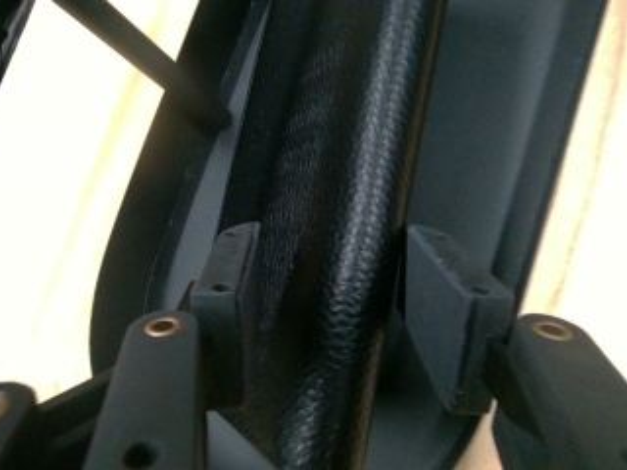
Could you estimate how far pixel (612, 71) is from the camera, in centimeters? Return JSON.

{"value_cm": 15}

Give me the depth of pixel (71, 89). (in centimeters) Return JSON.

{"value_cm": 27}

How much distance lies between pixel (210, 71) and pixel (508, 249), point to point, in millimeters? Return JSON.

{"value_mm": 155}

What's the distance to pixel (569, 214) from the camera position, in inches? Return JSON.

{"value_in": 6}

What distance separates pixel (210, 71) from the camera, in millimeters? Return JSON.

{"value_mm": 205}

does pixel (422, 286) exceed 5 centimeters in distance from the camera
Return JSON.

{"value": true}

